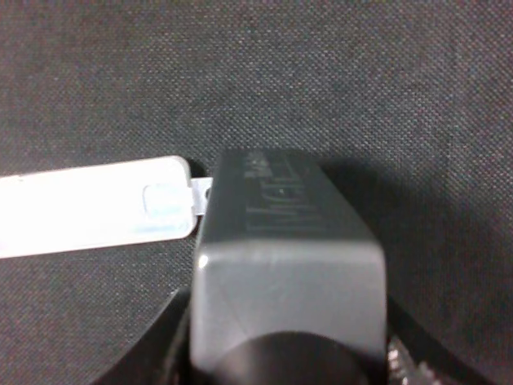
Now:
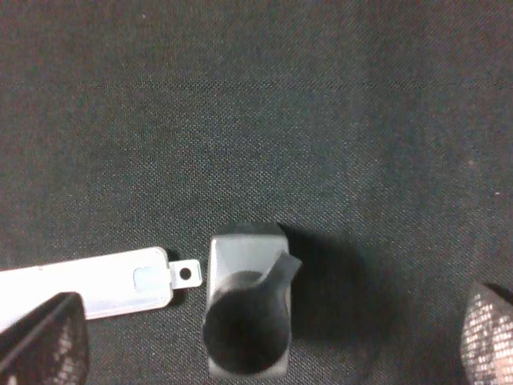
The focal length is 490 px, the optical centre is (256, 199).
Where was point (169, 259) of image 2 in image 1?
[191, 175]
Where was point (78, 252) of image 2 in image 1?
[71, 158]
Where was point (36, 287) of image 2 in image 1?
[16, 203]
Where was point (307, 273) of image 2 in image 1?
[382, 200]
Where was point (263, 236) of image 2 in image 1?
moved
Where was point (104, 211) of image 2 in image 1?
[103, 103]
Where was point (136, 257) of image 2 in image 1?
[146, 169]
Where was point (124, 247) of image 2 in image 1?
[131, 154]
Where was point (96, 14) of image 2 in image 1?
out of view
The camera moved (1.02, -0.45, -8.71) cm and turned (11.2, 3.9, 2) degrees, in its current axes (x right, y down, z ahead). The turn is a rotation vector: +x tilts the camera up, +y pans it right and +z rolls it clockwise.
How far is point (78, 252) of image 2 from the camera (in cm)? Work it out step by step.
Same point in image 1: (71, 158)
Lens distortion: small
Without the rotation = (71, 158) rotated by (-11.2, -3.9, -2) degrees = (31, 262)
Disparity in x = 31 - 78 = -47 px
Pixels from centre = 31 - 256 = -225 px
Depth = (focal length × move right - pixels from centre × move ahead) / disparity = (490 × 1.02 - (-225) × (-8.71)) / (-47) = (499.8 - 1959.75) / (-47) = -1459.95 / (-47) = 31.1 cm
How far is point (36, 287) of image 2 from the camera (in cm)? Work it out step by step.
Same point in image 1: (16, 203)
Lens distortion: small
Without the rotation = (16, 203) rotated by (-11.2, -3.9, -2) degrees = (-31, 312)
Disparity in x = -31 - 36 = -67 px
Pixels from centre = -31 - 256 = -287 px
Depth = (focal length × move right - pixels from centre × move ahead) / disparity = (490 × 1.02 - (-287) × (-8.71)) / (-67) = (499.8 - 2499.77) / (-67) = -1999.97 / (-67) = 29.9 cm
